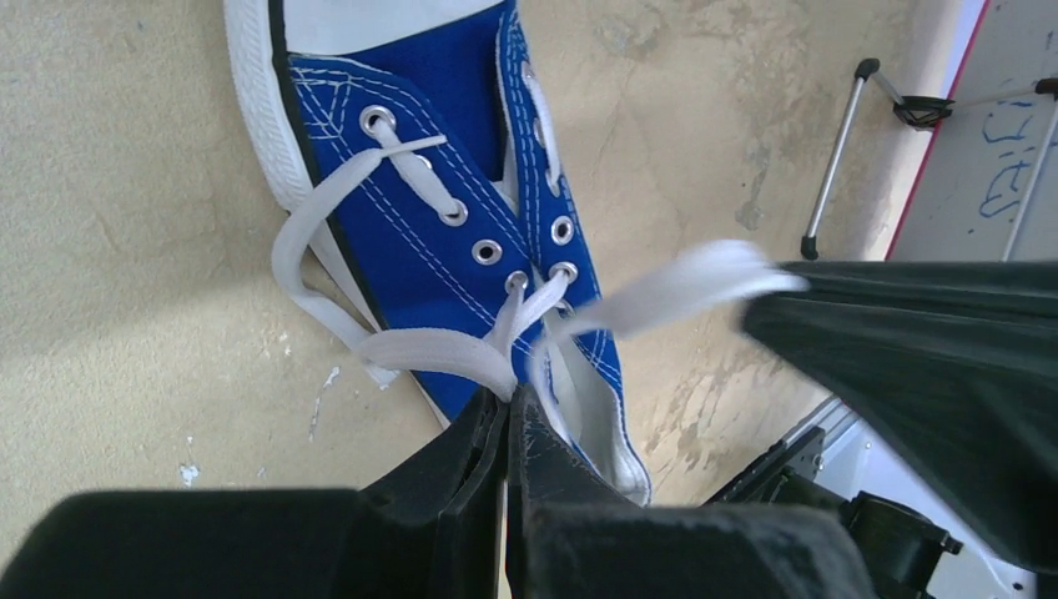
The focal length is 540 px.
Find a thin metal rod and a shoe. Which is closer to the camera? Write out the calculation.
Thin metal rod: pixel (1019, 217), depth ~ 37.4 cm
Shoe: pixel (387, 87), depth ~ 14.2 cm
Comparison: 14.2 < 37.4
Answer: shoe
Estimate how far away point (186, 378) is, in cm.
16.8
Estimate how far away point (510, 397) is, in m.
0.130
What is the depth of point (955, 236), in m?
0.430
